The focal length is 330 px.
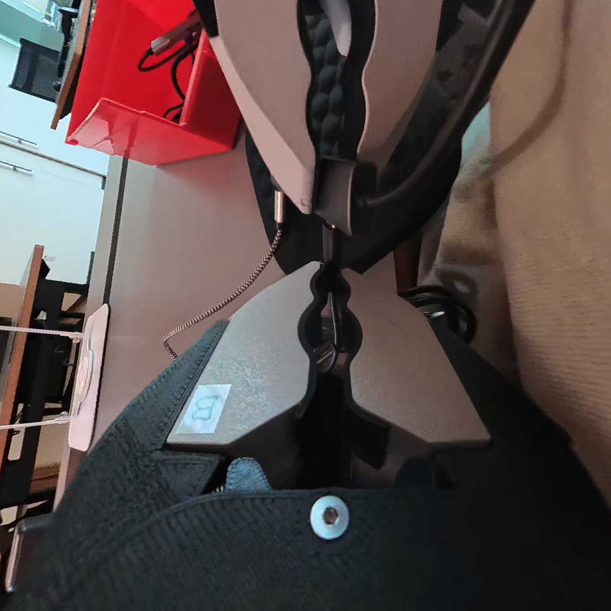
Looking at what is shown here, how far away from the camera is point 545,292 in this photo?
0.218 ft

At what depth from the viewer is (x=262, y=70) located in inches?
3.46

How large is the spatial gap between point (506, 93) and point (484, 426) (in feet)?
0.274

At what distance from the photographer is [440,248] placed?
0.396 ft

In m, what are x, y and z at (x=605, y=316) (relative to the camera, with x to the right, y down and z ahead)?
(0.051, 0.002, 0.052)

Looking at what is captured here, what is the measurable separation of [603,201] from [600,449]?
44 millimetres

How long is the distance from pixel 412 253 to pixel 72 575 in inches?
5.83

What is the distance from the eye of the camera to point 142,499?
0.192ft

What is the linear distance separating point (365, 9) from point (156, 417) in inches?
4.72

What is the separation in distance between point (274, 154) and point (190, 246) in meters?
0.275

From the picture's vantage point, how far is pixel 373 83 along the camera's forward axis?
9.4 cm

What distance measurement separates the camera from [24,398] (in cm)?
164.9

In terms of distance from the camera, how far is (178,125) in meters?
0.263

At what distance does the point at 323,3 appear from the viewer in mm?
111

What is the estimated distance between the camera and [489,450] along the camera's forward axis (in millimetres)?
62

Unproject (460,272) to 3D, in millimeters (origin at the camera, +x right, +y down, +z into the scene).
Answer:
(56, -12, 112)

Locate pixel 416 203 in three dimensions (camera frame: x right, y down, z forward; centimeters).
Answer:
(5.1, -4.6, 14.1)

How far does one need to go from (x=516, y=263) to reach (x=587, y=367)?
2.9 centimetres
